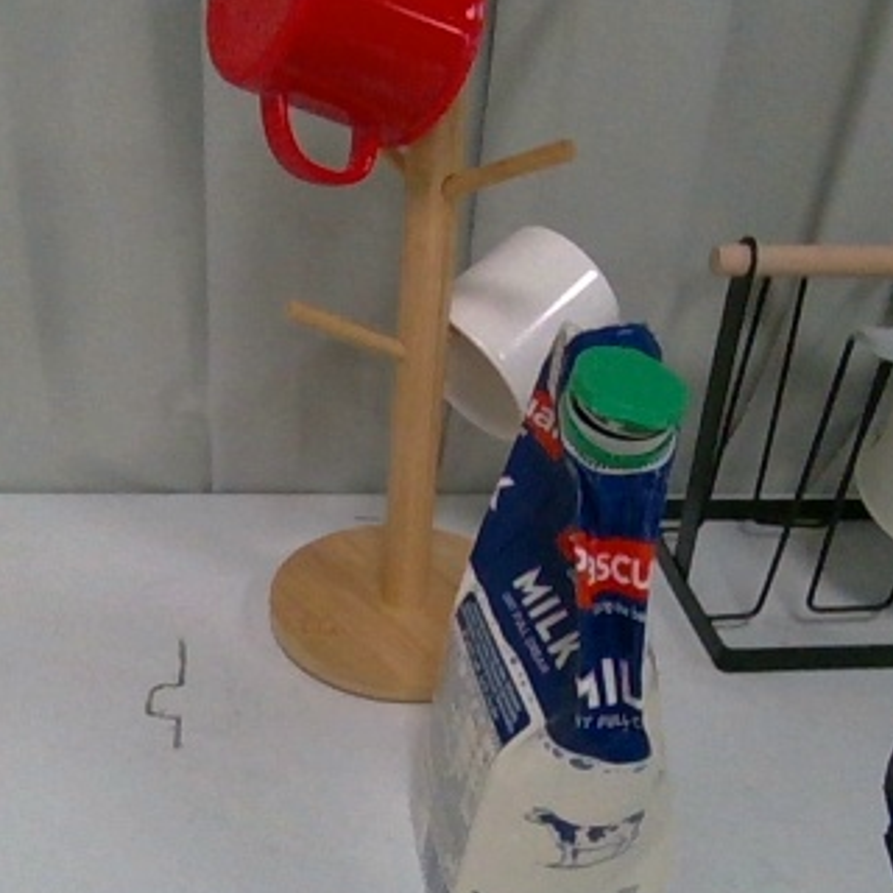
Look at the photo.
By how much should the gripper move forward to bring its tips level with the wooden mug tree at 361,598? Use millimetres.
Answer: about 354 millimetres
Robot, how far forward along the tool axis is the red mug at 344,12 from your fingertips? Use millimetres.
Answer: about 297 millimetres
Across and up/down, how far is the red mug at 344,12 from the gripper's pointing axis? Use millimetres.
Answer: right: 3 millimetres; up: 27 millimetres
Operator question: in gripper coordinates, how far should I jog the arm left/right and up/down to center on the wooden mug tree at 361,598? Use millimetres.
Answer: right: 16 millimetres; down: 235 millimetres
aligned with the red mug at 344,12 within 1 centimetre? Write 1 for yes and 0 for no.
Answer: 0
